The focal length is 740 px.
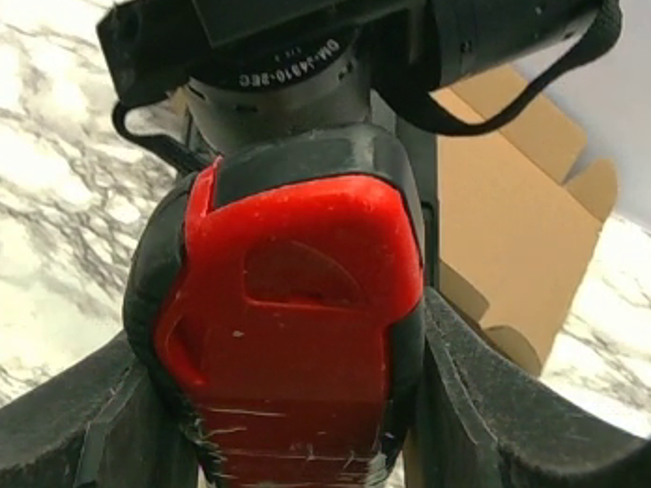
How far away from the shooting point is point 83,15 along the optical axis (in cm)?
75.7

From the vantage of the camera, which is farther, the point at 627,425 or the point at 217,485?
the point at 627,425

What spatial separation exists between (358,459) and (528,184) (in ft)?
2.10

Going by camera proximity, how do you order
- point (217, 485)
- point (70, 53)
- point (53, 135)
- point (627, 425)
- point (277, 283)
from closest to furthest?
point (277, 283) < point (217, 485) < point (627, 425) < point (53, 135) < point (70, 53)

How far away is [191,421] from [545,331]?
1.754ft

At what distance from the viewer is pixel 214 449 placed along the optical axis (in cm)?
11.8

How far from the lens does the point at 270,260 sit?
8.5cm

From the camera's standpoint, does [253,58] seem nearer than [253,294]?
No

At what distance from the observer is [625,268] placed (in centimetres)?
70.9

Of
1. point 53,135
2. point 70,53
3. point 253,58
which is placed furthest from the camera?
point 70,53

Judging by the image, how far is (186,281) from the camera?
88 mm

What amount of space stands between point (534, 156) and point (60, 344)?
49.9cm

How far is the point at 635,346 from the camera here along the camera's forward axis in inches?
24.95

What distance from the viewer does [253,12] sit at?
0.517 ft

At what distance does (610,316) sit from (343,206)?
0.63 metres

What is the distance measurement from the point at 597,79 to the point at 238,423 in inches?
27.49

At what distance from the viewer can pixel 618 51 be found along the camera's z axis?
0.69m

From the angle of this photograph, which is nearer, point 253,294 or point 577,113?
point 253,294

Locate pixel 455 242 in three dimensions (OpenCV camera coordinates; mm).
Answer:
(110, -2, 619)

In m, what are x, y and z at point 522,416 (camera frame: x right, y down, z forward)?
(0.022, 0.019, 0.082)

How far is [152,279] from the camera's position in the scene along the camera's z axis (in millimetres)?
90

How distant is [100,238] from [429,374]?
1.587 ft

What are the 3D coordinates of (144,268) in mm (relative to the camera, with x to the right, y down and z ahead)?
(-22, 3, 91)
